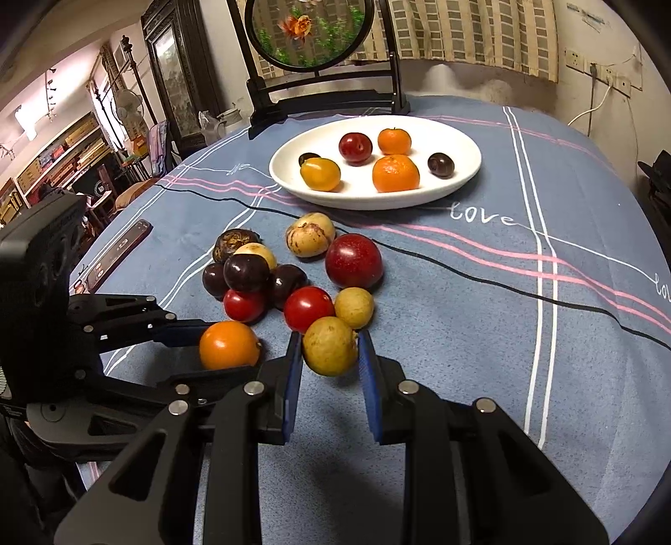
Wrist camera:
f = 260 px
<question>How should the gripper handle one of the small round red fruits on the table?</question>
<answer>It should close slowly and apply only light pressure so that the fruit is neither bruised nor allowed to roll away.</answer>
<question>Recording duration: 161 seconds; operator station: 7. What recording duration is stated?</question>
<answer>161 seconds</answer>
<question>Tell me how far into the scene the yellow-brown fruit at x=329, y=345 sits, measured from the camera. In inches, please.</question>
<answer>4.4 inches</answer>
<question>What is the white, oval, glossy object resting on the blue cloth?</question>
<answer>It is a plate holding several small pieces of fruit.</answer>
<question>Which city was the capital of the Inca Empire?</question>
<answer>Cusco was the capital of the Inca Empire.</answer>
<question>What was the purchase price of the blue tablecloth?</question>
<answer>The price of the tablecloth cannot be determined from the photo.</answer>
